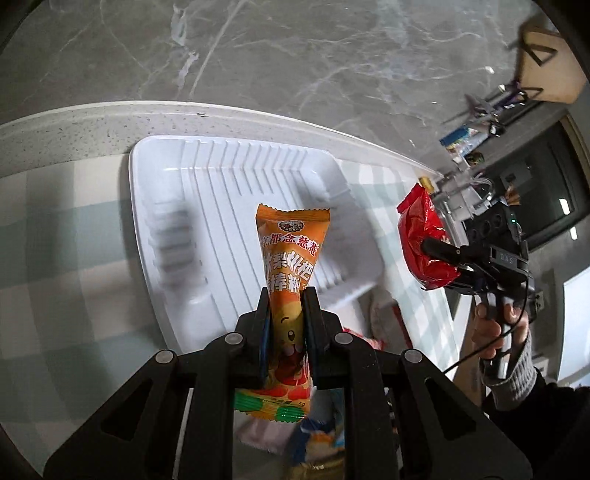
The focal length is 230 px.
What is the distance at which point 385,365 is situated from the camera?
65 mm

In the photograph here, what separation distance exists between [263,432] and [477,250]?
262 mm

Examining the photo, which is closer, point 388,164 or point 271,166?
point 271,166

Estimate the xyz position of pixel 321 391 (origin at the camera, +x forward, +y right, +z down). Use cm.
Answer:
(19.6, 3.4, 15.8)

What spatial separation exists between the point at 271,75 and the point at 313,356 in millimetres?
222

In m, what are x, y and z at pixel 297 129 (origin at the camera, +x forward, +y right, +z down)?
(0.255, 0.011, -0.133)

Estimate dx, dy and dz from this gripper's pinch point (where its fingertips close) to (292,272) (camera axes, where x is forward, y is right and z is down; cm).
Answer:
(-2.4, 0.2, -1.9)

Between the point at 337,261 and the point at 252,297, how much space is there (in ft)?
0.424

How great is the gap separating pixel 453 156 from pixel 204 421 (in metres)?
1.060

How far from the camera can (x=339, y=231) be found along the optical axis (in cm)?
30.8

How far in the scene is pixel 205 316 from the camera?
167 millimetres

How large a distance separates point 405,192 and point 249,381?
1.894 ft

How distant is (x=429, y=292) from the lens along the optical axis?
0.442 m

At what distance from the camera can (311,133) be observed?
273 millimetres

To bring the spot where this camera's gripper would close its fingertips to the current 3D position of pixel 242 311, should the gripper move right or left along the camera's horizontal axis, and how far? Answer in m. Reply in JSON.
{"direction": "left", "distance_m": 0.040}

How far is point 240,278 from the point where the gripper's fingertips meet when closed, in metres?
0.081

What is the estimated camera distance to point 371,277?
0.278 metres

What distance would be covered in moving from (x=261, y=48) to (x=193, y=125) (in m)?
0.094

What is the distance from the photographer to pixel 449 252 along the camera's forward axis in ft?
0.603

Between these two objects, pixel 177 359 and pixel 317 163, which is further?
pixel 317 163

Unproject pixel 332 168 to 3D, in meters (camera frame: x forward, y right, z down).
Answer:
(0.326, 0.067, -0.104)

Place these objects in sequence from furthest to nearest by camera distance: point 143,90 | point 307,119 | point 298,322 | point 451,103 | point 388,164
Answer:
point 388,164 > point 451,103 > point 307,119 > point 143,90 > point 298,322

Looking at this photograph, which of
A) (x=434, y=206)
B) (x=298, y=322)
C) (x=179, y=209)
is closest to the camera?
(x=298, y=322)

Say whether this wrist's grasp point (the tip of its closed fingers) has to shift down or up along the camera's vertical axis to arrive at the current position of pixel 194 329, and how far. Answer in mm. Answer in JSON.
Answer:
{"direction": "down", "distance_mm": 36}

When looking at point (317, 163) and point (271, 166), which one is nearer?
point (271, 166)

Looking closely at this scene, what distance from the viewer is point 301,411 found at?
81 millimetres

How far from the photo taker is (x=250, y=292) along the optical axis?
0.652 feet
